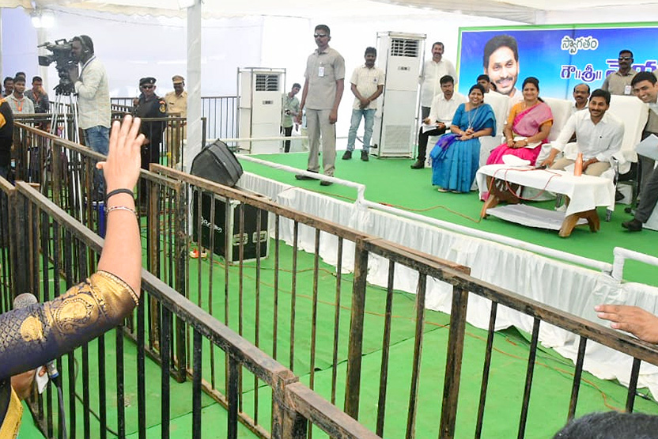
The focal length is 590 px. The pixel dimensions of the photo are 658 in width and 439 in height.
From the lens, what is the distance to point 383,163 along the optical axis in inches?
366

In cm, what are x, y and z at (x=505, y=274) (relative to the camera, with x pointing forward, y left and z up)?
(476, -135, -42)

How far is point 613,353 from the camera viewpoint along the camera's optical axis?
4.12m

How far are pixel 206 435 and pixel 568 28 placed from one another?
8815mm

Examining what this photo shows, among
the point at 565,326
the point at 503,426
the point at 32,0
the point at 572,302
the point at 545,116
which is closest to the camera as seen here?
the point at 565,326

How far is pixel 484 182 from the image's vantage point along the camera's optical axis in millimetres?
6627

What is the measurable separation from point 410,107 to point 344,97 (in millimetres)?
4609

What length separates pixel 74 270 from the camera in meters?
2.25

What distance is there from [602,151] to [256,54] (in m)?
10.2

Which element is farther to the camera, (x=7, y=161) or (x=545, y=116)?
(x=545, y=116)

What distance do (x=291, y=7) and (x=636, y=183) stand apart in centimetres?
638

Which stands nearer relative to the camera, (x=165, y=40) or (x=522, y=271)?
(x=522, y=271)

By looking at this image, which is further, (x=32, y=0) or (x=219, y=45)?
(x=219, y=45)

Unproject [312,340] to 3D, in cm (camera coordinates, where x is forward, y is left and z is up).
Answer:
(263, 8, -53)

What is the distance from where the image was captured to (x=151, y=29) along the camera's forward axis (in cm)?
1324

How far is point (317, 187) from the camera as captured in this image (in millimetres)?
7025

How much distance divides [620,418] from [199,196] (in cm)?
291

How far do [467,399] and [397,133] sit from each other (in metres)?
6.54

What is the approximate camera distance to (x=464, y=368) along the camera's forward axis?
397 cm

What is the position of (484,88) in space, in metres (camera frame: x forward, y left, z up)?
(8.02, -2.04, 1.74)

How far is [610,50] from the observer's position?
29.8 ft

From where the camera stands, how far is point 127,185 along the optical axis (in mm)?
1223

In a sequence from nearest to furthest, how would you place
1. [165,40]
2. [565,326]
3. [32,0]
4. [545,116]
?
[565,326] → [545,116] → [32,0] → [165,40]
